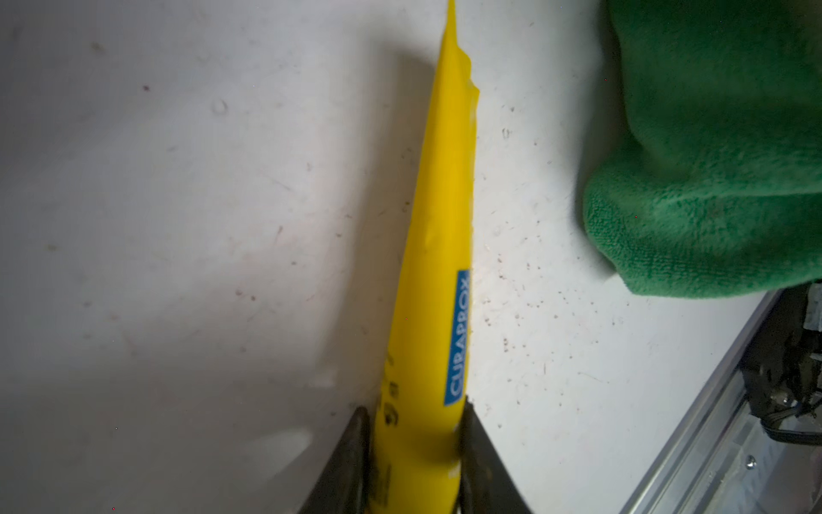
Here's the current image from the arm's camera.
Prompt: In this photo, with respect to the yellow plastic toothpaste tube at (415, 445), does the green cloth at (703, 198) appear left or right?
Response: right

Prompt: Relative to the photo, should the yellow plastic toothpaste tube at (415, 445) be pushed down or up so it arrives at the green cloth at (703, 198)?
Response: up

